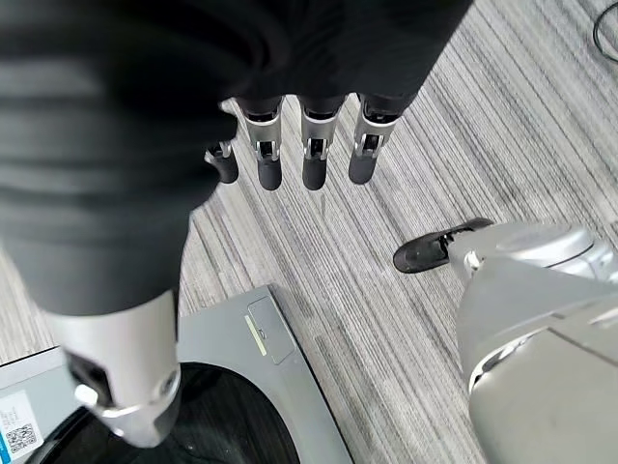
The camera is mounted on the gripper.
In this picture, how far from the camera is the surface at (157, 389)?
70 mm.
What's the distance from my viewpoint to the surface at (263, 166)?
178 mm.
Find the depth of the surface at (503, 278).
259 mm.
Which object lies further away from the lens, the surface at (212, 235) or the surface at (363, 23)?
The surface at (212, 235).
Quick check: how far is the surface at (144, 384) from the surface at (212, 235)?
757 mm.
